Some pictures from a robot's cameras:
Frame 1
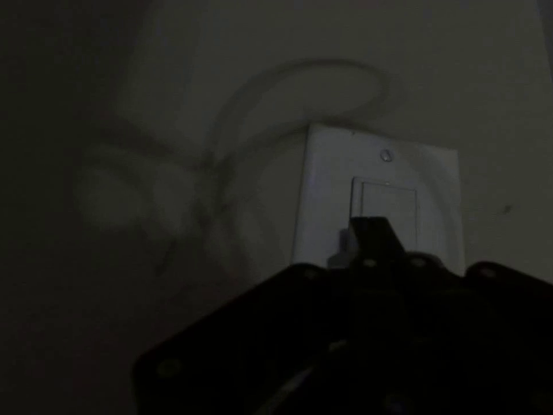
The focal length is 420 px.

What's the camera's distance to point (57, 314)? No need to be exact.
17 cm
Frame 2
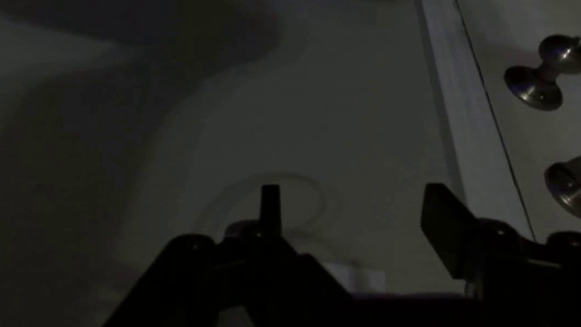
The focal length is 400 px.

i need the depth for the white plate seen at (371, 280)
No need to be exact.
27 cm
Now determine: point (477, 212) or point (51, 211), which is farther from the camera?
point (477, 212)
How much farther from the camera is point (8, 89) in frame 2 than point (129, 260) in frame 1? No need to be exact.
12 cm
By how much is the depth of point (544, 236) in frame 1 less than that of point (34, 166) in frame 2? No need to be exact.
6 cm
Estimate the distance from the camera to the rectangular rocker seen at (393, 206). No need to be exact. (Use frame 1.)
20 cm
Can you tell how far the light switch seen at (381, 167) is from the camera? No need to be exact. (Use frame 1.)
21 cm
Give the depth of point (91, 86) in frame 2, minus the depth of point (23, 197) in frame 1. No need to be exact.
13 cm
